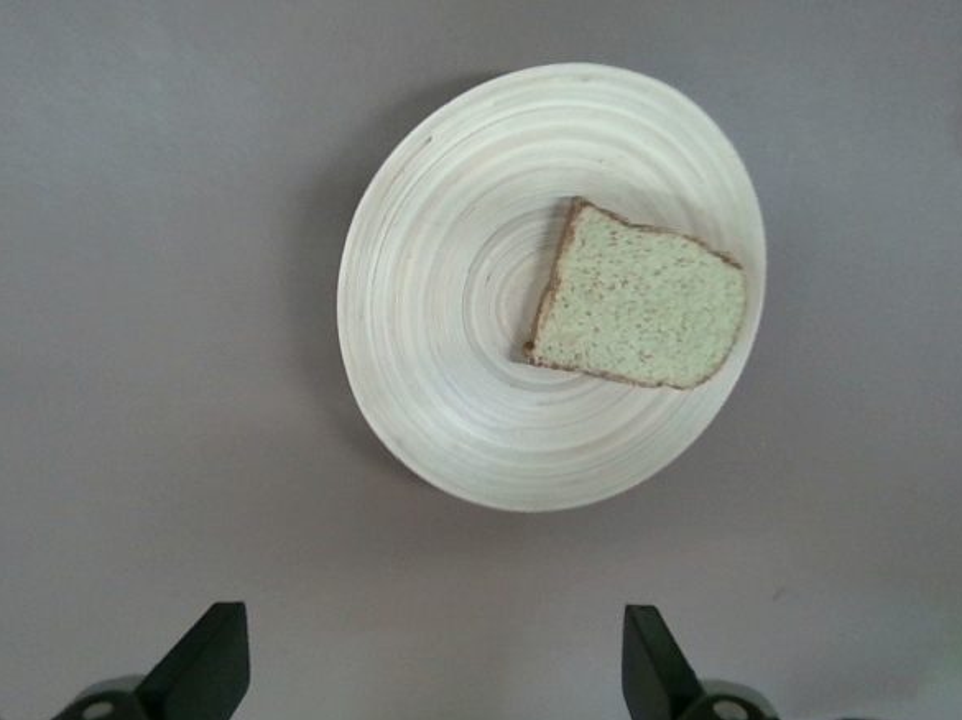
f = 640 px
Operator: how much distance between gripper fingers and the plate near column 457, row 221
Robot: 0.313 m
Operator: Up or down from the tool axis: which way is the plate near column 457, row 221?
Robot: up
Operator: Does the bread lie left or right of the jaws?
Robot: right
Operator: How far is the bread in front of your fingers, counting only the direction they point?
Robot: 0.298 m
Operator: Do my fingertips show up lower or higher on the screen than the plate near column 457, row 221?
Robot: lower
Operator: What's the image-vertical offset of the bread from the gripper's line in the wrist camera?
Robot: 0.105 m up
